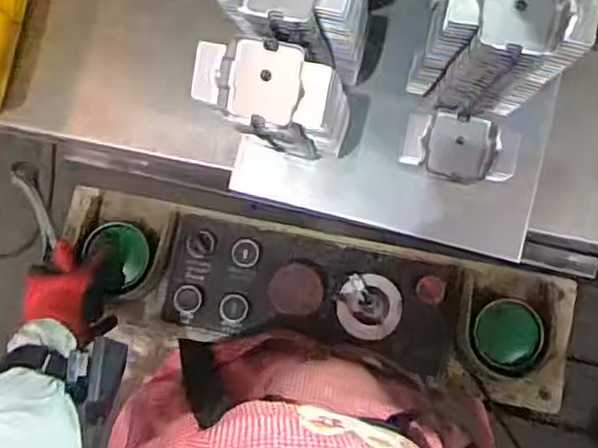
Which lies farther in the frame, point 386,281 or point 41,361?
point 386,281

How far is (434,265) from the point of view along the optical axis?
74.4cm

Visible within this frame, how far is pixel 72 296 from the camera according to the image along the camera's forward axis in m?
0.658

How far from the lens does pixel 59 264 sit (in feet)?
2.261

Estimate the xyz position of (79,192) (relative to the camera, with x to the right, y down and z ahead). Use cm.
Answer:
(-24.2, -3.5, 74.5)

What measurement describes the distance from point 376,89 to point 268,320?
0.267 m

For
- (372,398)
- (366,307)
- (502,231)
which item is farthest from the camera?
(366,307)

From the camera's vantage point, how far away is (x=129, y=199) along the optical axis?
0.759 meters

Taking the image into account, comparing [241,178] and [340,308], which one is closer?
[241,178]

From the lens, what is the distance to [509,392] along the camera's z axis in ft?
2.374

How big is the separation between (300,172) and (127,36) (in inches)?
7.86

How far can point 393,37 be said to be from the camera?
593 mm

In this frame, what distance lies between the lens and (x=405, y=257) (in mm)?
746

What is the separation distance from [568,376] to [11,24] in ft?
2.144

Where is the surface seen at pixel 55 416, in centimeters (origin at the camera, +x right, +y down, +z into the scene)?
(-18.3, 14.5, 50.8)

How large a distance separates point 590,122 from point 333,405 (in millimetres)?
340

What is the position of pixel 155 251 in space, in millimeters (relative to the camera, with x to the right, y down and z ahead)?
(-152, 29, 711)

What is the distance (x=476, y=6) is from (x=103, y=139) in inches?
14.20

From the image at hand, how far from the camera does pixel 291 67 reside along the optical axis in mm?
435

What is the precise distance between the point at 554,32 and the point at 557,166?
0.209 m

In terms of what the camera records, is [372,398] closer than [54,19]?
Yes

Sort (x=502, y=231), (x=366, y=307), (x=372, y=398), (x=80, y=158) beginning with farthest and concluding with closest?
1. (x=80, y=158)
2. (x=366, y=307)
3. (x=502, y=231)
4. (x=372, y=398)

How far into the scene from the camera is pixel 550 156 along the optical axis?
0.613 metres
